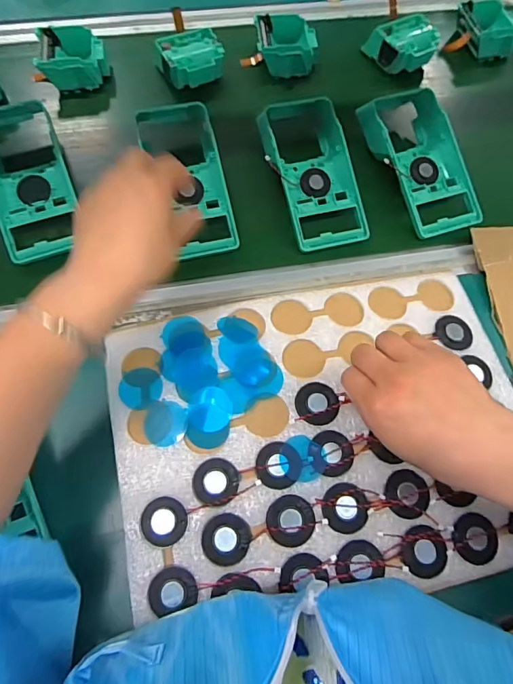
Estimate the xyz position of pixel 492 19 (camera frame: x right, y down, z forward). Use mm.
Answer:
(342, -467, 644)

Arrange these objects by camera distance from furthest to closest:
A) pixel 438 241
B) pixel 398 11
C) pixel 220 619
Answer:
pixel 398 11
pixel 438 241
pixel 220 619

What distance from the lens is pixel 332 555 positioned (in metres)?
0.312

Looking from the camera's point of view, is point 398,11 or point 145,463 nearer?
point 145,463

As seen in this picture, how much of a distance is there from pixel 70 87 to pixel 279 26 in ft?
0.941

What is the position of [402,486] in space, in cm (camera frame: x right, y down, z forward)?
(10.9, 10.8, 33.1)

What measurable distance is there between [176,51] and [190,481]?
1.702 ft

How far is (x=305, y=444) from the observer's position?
33.9 cm

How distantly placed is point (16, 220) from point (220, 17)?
1.416ft

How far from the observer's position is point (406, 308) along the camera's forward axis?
1.309ft

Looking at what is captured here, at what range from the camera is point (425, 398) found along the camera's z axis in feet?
0.893

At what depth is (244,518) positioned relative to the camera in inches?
12.60

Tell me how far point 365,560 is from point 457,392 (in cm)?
13.7

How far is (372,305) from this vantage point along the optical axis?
1.299ft

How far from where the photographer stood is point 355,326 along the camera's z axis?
1.260 feet

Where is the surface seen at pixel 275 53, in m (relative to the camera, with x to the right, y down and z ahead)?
(0.024, -0.368, 0.567)

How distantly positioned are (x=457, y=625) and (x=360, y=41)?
2.319 ft

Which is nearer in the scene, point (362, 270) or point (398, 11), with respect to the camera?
point (362, 270)

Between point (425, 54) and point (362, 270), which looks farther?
point (425, 54)

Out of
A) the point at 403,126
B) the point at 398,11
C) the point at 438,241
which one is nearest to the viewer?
the point at 438,241

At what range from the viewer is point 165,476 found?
33.0 centimetres

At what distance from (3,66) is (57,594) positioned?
61.6 cm

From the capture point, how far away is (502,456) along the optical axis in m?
0.245
